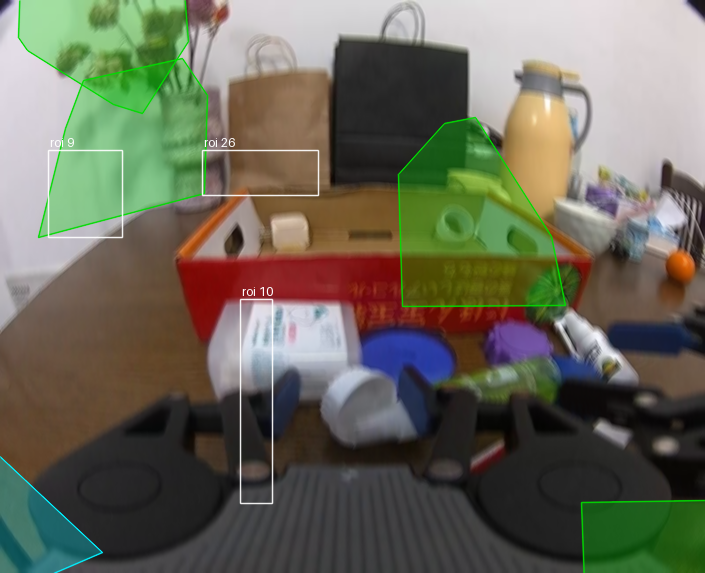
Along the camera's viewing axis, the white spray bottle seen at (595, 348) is 195 mm out.
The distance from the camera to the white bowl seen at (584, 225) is 381 mm.
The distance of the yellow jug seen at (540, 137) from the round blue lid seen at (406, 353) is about 476 mm.
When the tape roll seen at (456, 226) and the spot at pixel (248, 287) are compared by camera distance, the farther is the tape roll seen at (456, 226).
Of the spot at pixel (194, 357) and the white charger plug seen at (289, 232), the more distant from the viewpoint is the white charger plug seen at (289, 232).
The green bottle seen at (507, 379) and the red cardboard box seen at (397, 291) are 95 mm apart.
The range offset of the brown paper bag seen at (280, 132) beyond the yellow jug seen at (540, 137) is 122 mm.
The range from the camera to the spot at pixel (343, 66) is 483 mm.
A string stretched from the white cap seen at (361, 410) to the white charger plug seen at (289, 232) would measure 276 mm.
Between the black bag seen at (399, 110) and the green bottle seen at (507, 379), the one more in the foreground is the green bottle.
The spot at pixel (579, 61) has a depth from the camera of 542 mm.
